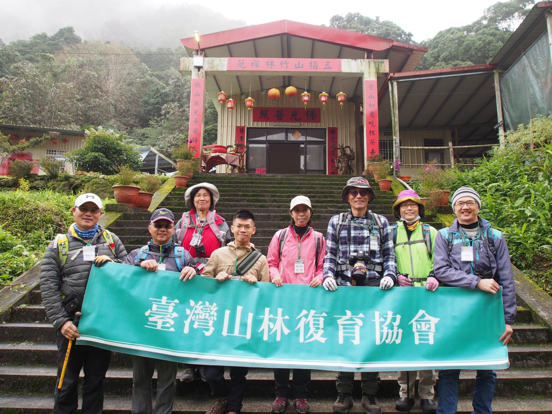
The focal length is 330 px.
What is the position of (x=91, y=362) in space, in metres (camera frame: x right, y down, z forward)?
(-1.39, 1.18, 2.52)

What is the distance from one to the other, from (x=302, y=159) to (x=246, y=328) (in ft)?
37.0

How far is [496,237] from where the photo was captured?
8.39ft

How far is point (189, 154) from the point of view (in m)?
8.38

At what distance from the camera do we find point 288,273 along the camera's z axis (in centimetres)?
288

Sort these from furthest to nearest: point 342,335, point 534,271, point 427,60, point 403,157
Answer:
point 427,60, point 403,157, point 534,271, point 342,335

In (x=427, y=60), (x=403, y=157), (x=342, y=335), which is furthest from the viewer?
(x=427, y=60)

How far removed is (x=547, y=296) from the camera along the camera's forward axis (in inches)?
152

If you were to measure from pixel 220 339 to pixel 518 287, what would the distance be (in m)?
3.63

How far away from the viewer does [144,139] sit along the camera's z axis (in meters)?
27.3

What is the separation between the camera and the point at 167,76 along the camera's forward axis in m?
37.4

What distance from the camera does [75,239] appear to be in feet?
8.59

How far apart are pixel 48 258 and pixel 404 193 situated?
2.96m

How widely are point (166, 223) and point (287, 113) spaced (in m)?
11.5

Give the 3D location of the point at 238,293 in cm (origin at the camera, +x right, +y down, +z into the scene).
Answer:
(-30, 70, 268)

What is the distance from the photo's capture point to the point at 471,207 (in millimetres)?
2607

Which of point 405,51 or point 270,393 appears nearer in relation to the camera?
point 270,393

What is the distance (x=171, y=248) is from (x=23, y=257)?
3.66 meters

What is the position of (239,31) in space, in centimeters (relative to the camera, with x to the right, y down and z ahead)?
(-116, -552, 1048)

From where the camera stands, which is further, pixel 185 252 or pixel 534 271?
pixel 534 271

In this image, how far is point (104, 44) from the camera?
4197 cm

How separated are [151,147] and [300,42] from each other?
10154mm

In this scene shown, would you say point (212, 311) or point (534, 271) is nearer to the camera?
point (212, 311)
